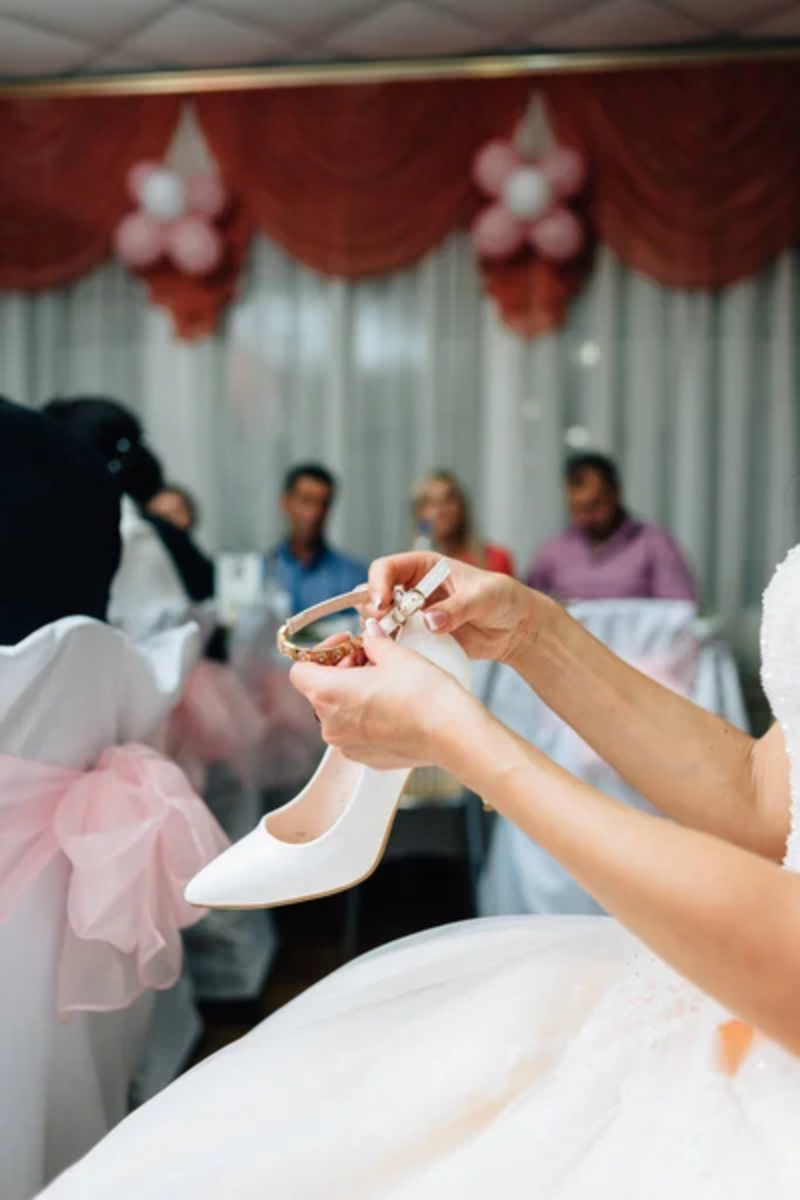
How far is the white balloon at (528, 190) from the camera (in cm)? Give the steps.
Endpoints: (527, 165), (527, 221)
True size ≈ 21.5 cm
Size in the image = 221 - 165 = 56 px
Focal length ≈ 1110 px
Depth = focal length × true size / size in the image = 1110 × 21.5 / 56 = 426.2 cm
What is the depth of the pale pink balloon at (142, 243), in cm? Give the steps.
Endpoints: (136, 210), (136, 269)
True size ≈ 24.0 cm
Size in the image = 269 - 210 = 59 px
Depth = focal length × true size / size in the image = 1110 × 24.0 / 59 = 451.5 cm
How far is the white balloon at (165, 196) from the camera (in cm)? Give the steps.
Endpoints: (160, 166), (161, 220)
True size ≈ 21.6 cm
Size in the image = √((161 - 160)² + (220 - 166)²) = 54 px
Depth = focal length × true size / size in the image = 1110 × 21.6 / 54 = 444.0 cm
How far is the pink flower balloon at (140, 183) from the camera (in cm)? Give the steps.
Endpoints: (156, 161), (135, 201)
True size ≈ 18.1 cm
Size in the image = √((156 - 135)² + (201 - 161)²) = 45 px
Depth = focal length × true size / size in the image = 1110 × 18.1 / 45 = 446.5 cm
